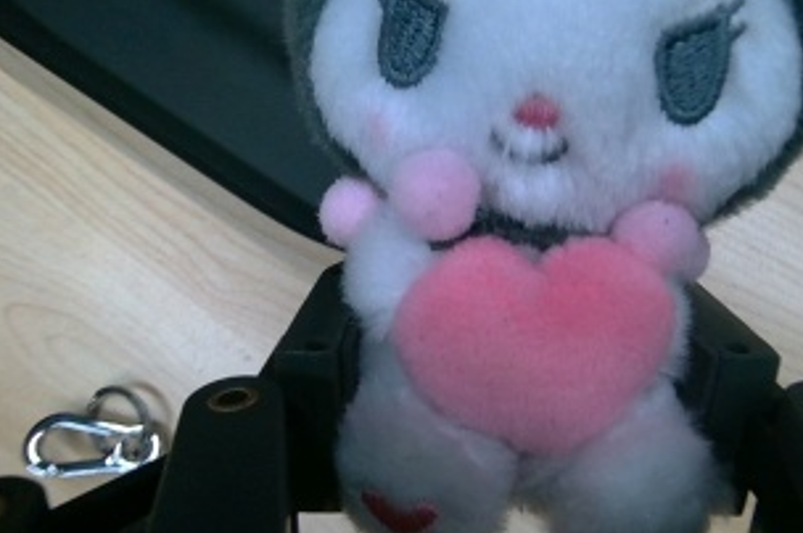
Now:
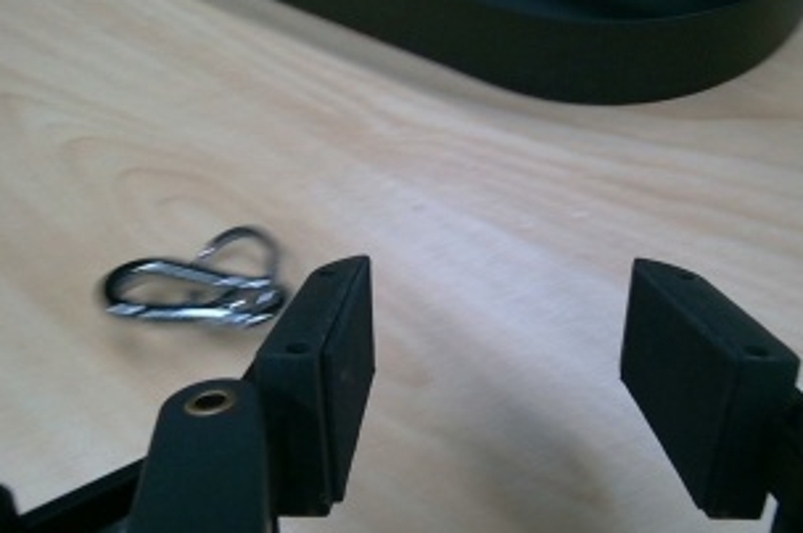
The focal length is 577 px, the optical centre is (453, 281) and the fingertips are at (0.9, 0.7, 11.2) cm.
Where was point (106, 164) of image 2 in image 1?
out of view
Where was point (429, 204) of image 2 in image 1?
[255, 355]
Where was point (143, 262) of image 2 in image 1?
[51, 419]
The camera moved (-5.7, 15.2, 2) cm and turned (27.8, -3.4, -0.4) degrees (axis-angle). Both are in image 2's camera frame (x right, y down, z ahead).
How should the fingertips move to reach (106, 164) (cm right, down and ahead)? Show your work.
Match in image 1: out of view, so can't triangulate
Depth ≈ 18.9 cm
Right of the camera = (x − centre x) × depth ÷ focal length = (106 − 453) × 18.9 ÷ 577 = -11.4 cm
Down from the camera = (y − centre y) × depth ÷ focal length = (164 − 281) × 18.9 ÷ 577 = -3.8 cm
From the fingertips = (right, down, depth) − fingertips = (-11.4, -3.8, 18.9) − (0.9, 0.7, 11.2) = (-12.3, -4.5, 7.7) cm
Would closing now pinch that exact spot? no
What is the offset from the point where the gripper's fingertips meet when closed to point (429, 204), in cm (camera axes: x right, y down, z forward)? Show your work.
Match in image 1: (255, 355)
Lens distortion: small
Corrected for the turn = (255, 355) rotated by (-27.8, 3.4, 0.4) degrees = (255, 679)
Disparity in y = 679 − 204 = 475 px
Pixels from centre = 679 − 281 = 398 px
Depth = (focal length × move down − pixels from centre × move ahead) ÷ disparity = (577 × 15.2 − 398 × 2) ÷ 475 = (8770.4 − 796) ÷ 475 = 7974.4 ÷ 475 = 16.8 cm
Right of the camera = (x − centre x) × depth ÷ focal length = (429 − 453) × 16.8 ÷ 577 = -0.7 cm
Down from the camera = (y − centre y) × depth ÷ focal length = (204 − 281) × 16.8 ÷ 577 = -2.2 cm
From the fingertips = (right, down, depth) − fingertips = (-0.7, -2.2, 16.8) − (0.9, 0.7, 11.2) = (-1.6, -2.9, 5.6) cm
Would closing now pinch that exact spot? no
